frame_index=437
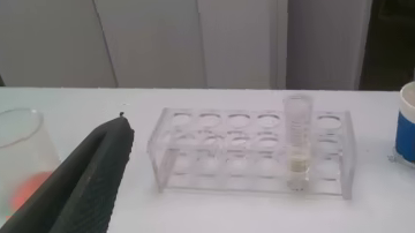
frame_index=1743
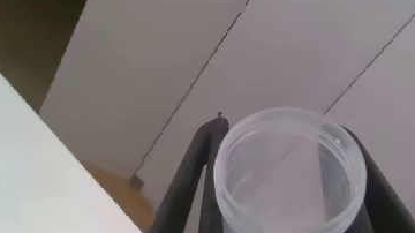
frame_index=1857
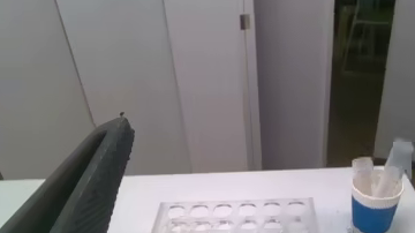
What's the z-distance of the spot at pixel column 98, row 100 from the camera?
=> 1.63 m.
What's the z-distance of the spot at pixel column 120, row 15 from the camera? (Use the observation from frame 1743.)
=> 1.19 m.
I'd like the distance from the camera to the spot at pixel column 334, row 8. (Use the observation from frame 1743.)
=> 1.01 m.
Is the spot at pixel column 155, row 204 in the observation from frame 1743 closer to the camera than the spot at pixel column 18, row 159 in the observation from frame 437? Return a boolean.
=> False
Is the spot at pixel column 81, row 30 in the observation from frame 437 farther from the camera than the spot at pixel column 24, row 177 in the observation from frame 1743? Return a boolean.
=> True
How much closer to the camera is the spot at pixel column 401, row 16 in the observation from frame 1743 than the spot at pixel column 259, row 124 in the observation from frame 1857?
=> 0.37 m.
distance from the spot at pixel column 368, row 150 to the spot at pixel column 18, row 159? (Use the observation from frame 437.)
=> 0.43 m.
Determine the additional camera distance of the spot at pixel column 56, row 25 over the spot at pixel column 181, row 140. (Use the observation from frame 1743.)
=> 0.90 m.
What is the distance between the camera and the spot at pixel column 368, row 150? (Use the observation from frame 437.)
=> 0.49 m.
